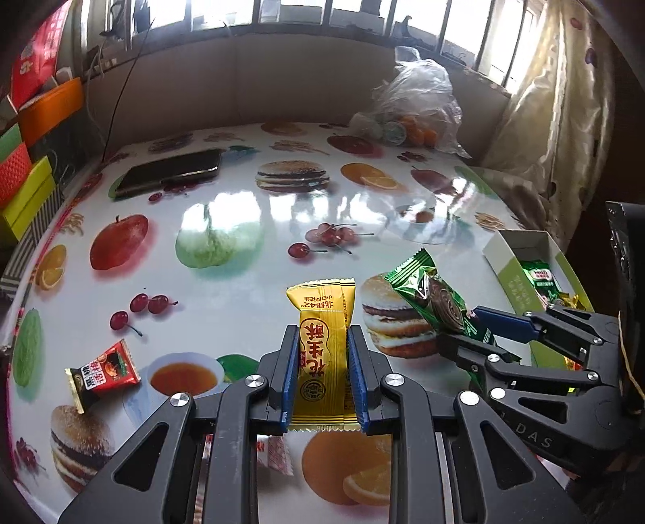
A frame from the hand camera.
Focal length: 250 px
nearer to lens (the point at (165,339) / the yellow snack packet at (323,347)): The yellow snack packet at (323,347).
depth of the phone at (169,171): 273 millimetres.
farthest of the green packet at (427,294) and the fruit-print tablecloth at (242,261): The fruit-print tablecloth.
the point at (127,387) distance from lens: 123 millimetres.
spatial distance the fruit-print tablecloth at (242,261) to the green packet at (427,294): 148 millimetres.
